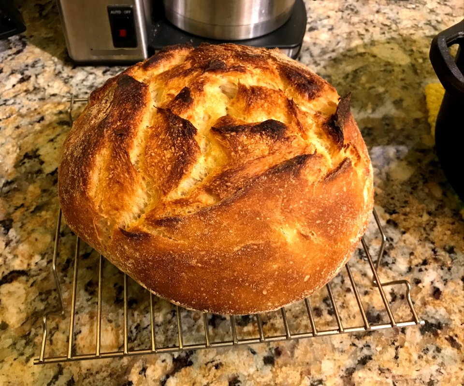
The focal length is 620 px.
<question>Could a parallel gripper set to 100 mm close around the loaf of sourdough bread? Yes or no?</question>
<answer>no</answer>
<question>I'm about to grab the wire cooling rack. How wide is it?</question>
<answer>269 mm</answer>
